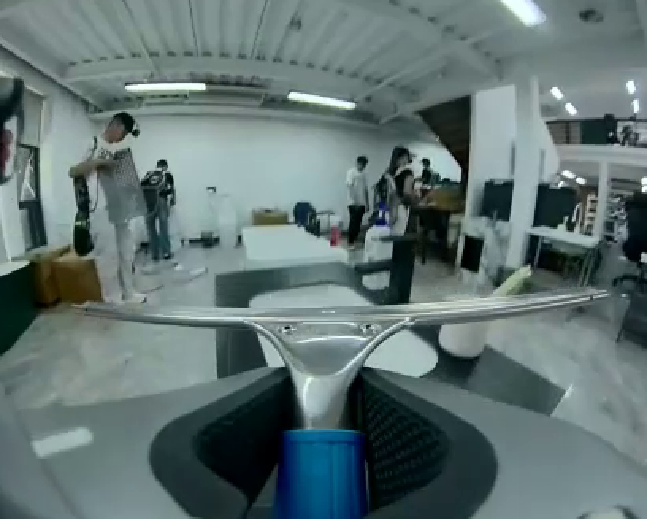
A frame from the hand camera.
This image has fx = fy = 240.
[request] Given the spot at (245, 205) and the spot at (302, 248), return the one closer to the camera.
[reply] the spot at (302, 248)
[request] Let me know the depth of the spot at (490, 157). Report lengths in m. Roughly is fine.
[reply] around 3.1 meters
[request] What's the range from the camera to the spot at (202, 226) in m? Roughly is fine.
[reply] around 4.7 meters
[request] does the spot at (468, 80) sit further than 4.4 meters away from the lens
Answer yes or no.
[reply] no
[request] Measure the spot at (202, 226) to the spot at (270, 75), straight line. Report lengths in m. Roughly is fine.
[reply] around 3.2 meters
